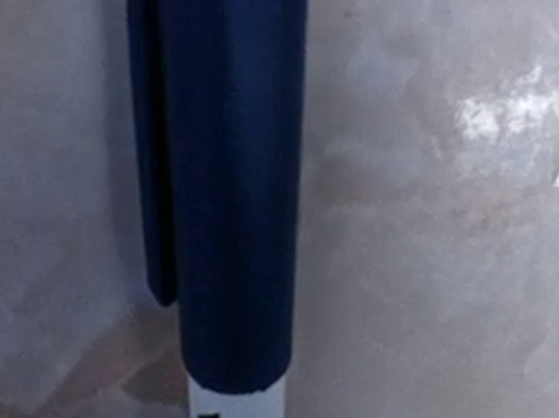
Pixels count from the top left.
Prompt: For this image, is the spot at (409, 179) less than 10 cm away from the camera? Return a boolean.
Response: True

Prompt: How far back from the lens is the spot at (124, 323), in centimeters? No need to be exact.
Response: Approximately 8 cm

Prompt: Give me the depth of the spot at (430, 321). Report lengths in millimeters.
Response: Approximately 81 mm

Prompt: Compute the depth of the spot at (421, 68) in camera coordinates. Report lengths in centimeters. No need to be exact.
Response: Approximately 7 cm

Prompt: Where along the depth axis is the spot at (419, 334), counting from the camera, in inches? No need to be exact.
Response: Approximately 3 in

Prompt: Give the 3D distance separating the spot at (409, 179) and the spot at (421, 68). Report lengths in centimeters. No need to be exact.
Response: Approximately 1 cm

